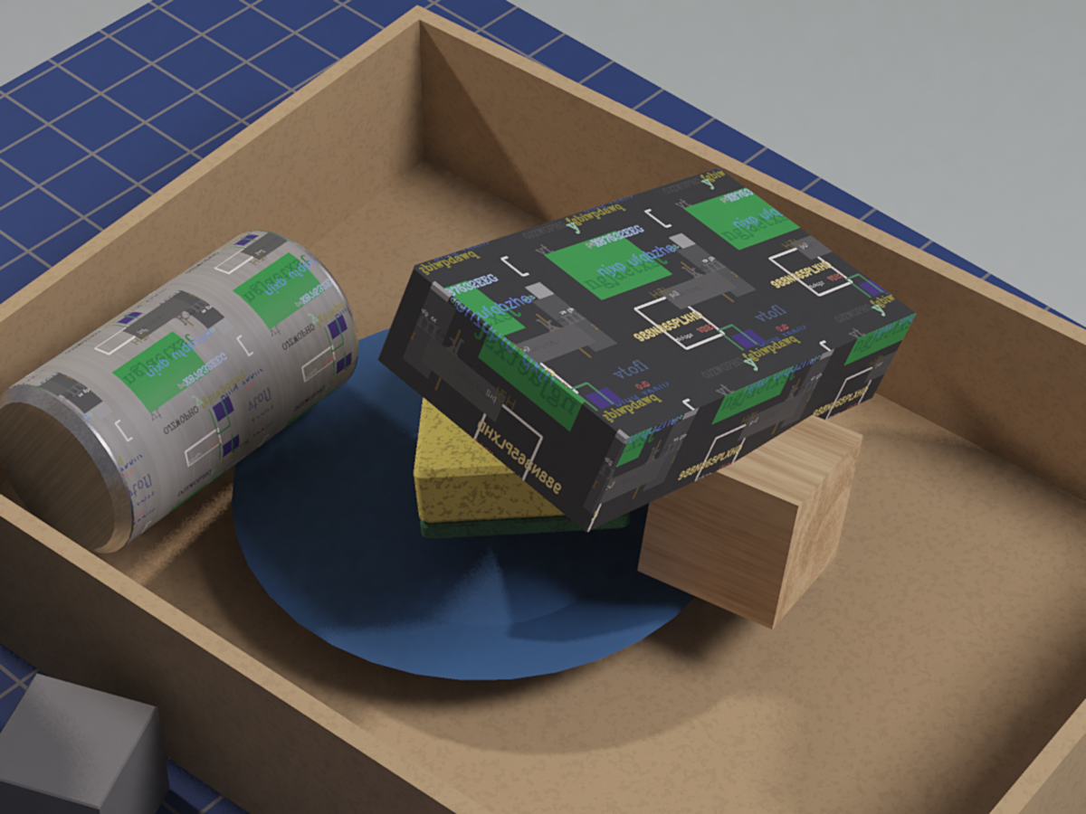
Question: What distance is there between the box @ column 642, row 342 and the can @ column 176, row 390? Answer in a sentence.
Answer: The distance of the box @ column 642, row 342 from the can @ column 176, row 390 is about 16.3 centimetres.

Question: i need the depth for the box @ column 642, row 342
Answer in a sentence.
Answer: The distance between the lens and the box @ column 642, row 342 is 86.2 centimetres.

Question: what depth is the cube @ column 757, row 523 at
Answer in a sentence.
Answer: Seen from the camera, the cube @ column 757, row 523 lies at a depth of 89.2 centimetres.

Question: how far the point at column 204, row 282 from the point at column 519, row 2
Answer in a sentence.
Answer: The real-world distance between the point at column 204, row 282 and the point at column 519, row 2 is approximately 170.8 centimetres.

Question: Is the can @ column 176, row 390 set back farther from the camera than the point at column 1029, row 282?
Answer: no

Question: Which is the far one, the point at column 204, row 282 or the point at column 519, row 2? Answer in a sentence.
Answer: For the point at column 204, row 282 versus the point at column 519, row 2, the deeper object is the point at column 519, row 2.

